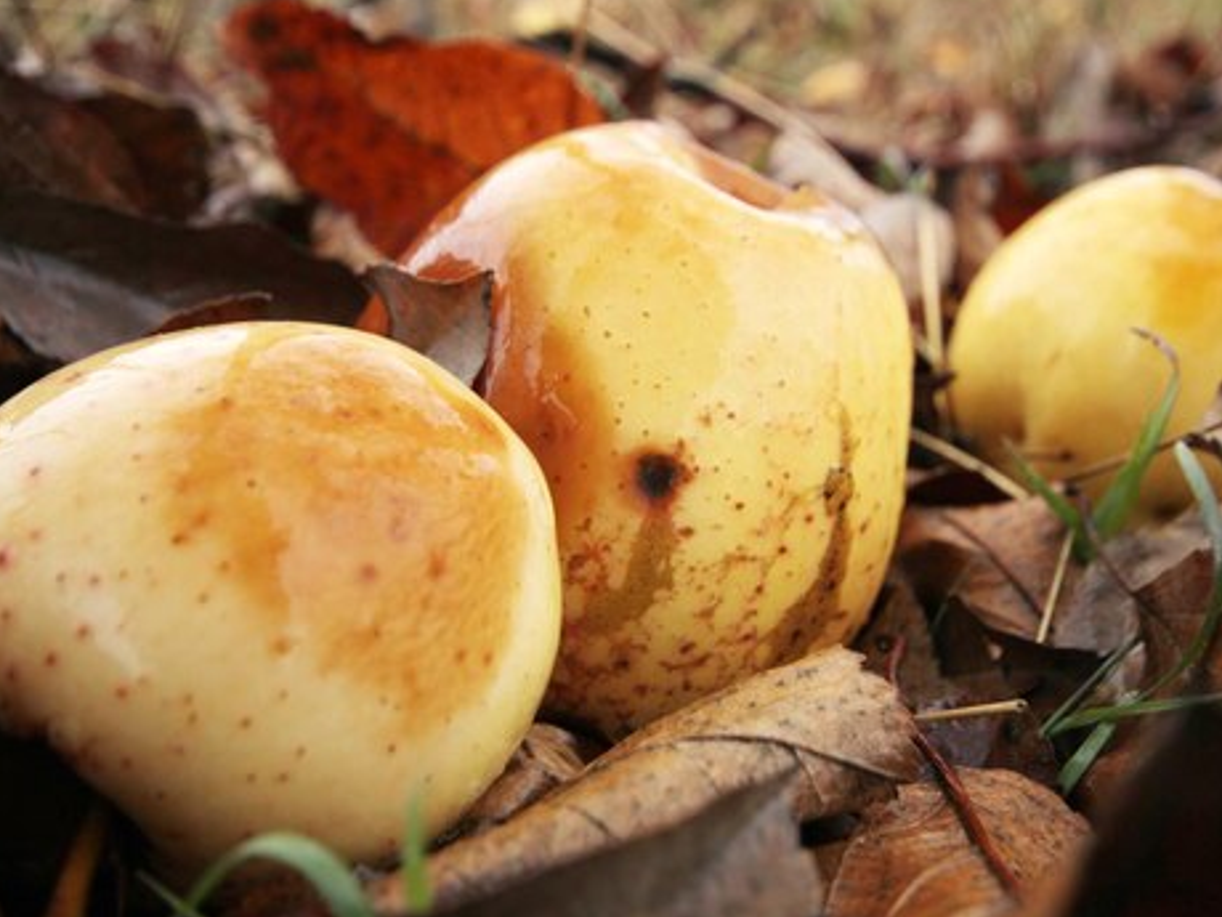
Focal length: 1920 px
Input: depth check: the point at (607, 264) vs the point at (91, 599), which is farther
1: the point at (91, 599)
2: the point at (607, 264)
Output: 2: the point at (607, 264)
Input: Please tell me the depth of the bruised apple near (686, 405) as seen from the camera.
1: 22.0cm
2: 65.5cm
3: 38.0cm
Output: 1: 22.0cm
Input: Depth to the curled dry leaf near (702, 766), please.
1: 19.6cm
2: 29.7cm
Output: 1: 19.6cm
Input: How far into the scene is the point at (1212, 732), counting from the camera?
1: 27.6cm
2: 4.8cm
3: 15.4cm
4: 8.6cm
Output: 3: 15.4cm
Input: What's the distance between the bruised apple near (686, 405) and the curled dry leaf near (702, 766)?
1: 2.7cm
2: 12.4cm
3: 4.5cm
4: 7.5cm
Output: 3: 4.5cm
